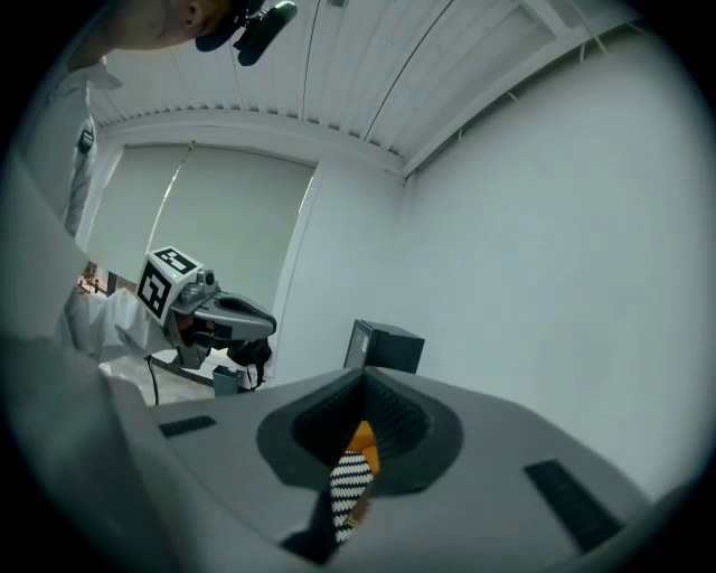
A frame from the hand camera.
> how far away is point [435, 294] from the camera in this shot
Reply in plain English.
From the viewpoint of this photo, point [435, 294] is 1.07 m away.
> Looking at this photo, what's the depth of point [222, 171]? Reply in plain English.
Seen from the camera, point [222, 171] lies at a depth of 1.33 m.
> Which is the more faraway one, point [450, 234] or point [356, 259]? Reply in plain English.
Between point [450, 234] and point [356, 259], the object deeper in the scene is point [356, 259].
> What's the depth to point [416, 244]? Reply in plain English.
The camera depth at point [416, 244] is 1.39 m.
